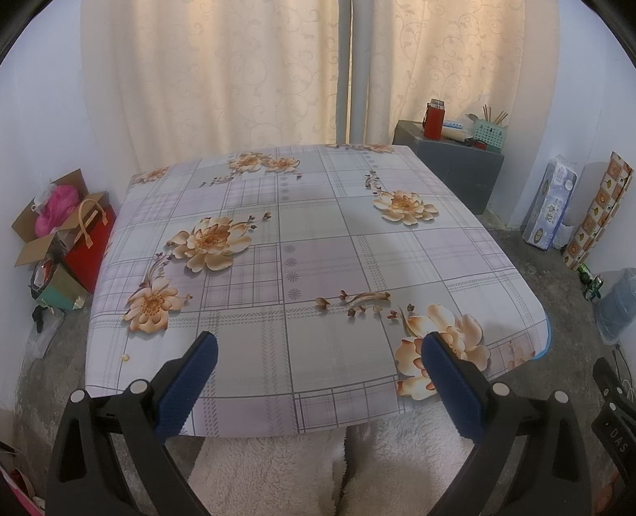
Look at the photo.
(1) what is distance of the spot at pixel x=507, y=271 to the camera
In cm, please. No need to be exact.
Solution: Around 30 centimeters.
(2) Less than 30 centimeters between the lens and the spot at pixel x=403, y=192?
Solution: No.
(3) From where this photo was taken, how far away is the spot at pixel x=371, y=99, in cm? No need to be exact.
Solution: Around 92 centimeters.
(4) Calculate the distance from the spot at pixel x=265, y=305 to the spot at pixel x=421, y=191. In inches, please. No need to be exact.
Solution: Around 14 inches.
